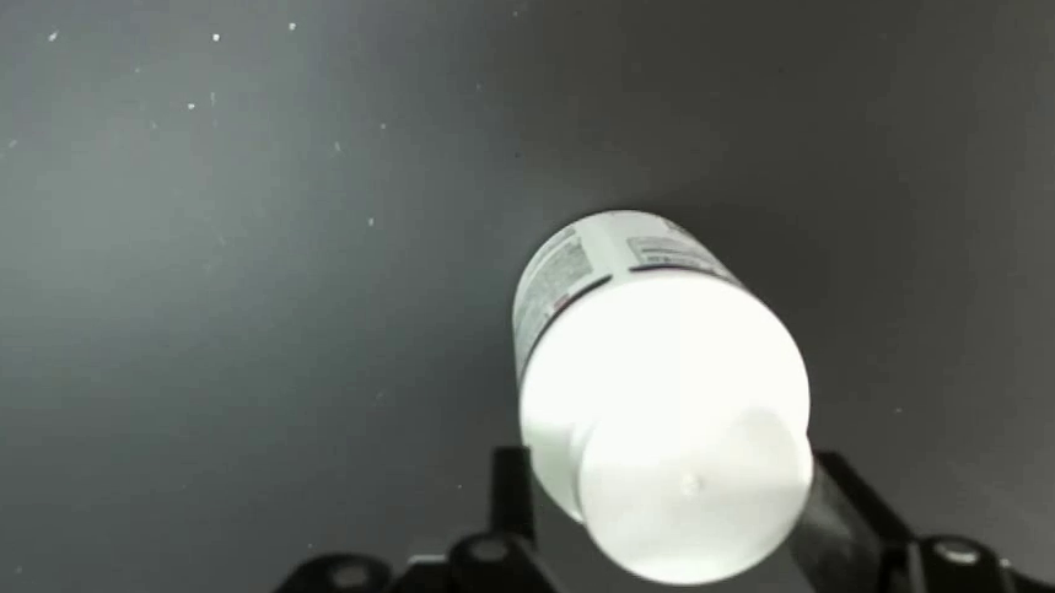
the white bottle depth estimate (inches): 6
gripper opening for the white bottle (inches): 2
